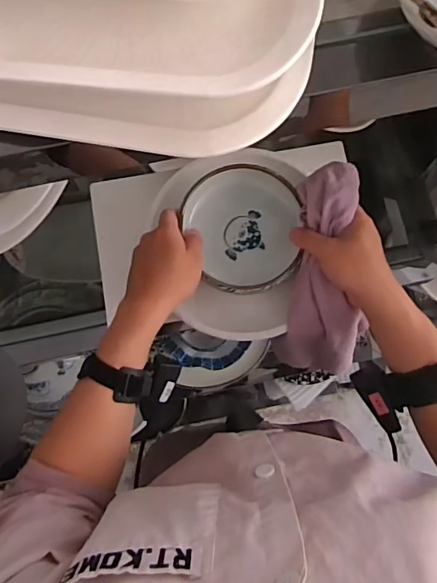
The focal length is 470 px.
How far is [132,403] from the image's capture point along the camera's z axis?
1.618 feet

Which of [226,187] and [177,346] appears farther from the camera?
[177,346]

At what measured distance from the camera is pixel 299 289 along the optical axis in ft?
1.781

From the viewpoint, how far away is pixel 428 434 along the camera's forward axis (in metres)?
0.480

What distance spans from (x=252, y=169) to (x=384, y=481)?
0.375 m

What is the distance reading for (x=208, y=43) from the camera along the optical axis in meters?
0.273

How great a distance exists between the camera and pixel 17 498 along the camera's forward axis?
1.356 feet

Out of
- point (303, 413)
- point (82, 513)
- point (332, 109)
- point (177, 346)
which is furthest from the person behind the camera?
point (303, 413)

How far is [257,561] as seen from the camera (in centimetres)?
26.6

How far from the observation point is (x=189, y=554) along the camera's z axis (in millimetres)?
276

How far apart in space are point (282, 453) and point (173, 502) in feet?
0.361

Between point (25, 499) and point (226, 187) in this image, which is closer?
point (25, 499)

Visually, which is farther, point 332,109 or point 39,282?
point 39,282

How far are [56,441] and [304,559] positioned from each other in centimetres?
28.0

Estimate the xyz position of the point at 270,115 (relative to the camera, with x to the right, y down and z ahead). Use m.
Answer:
(0.031, -0.106, 0.281)

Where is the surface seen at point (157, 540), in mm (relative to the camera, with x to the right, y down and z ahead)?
(-38, 153, 288)

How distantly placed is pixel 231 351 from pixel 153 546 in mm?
621

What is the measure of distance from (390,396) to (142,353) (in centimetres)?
26.5

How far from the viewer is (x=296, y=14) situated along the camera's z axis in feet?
0.854

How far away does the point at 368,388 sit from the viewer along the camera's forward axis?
503 millimetres

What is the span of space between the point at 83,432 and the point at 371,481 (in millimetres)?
268

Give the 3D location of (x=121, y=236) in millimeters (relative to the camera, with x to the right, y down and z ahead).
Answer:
(-133, -75, 639)

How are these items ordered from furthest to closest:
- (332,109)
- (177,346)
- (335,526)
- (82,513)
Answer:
(177,346)
(332,109)
(82,513)
(335,526)
